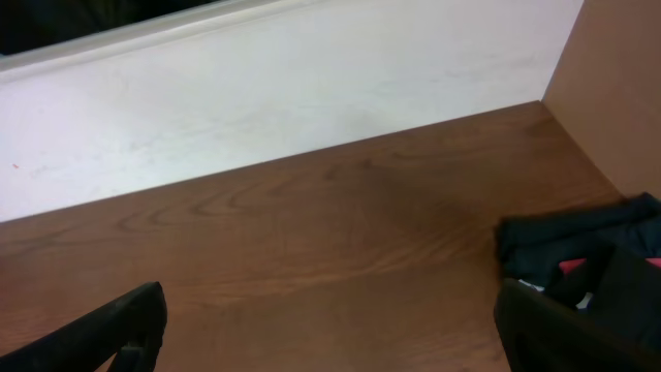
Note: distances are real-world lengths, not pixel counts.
Going straight from pixel (124, 153) to pixel (244, 231) covers thirty-four centimetres.
Of the two, pixel (628, 226) and pixel (124, 153), the farther is pixel (124, 153).
Pixel (628, 226) and pixel (29, 197) are one hundred twenty-eight centimetres apart.
